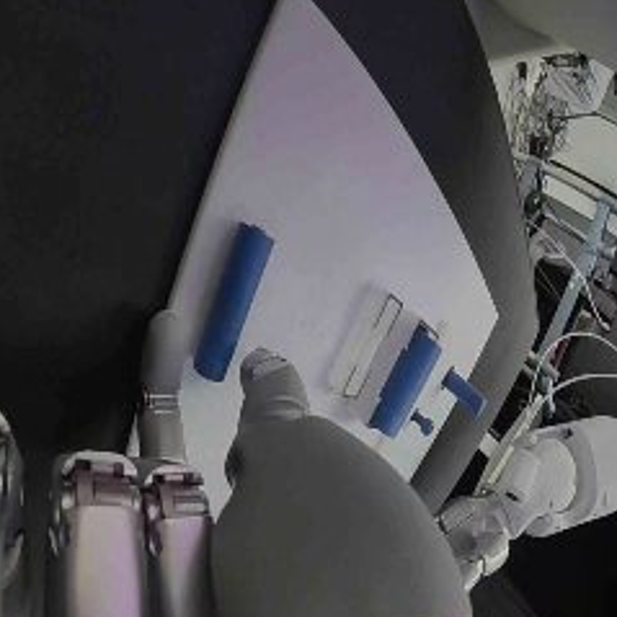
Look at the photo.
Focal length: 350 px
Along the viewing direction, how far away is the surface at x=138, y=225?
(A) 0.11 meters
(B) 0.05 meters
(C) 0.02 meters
(A)
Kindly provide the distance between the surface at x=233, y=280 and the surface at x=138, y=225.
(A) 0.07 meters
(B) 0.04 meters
(B)
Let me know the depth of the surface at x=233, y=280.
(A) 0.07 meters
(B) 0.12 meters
(B)
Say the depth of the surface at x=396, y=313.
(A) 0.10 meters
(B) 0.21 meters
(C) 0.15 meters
(B)
